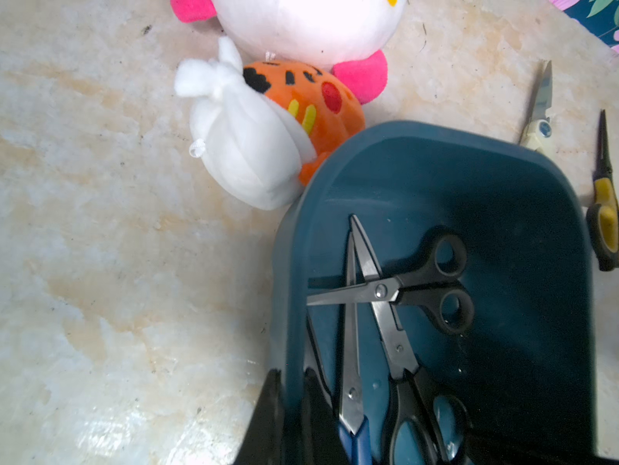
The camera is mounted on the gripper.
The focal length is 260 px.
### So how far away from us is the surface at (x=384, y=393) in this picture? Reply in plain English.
About 0.153 m from the camera.

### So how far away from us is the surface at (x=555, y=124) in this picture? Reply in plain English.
About 0.290 m from the camera.

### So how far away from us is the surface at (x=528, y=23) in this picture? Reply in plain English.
About 0.303 m from the camera.

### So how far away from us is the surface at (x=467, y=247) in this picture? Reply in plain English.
About 0.175 m from the camera.

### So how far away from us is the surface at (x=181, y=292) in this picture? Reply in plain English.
About 0.153 m from the camera.

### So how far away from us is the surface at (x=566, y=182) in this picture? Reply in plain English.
About 0.129 m from the camera.

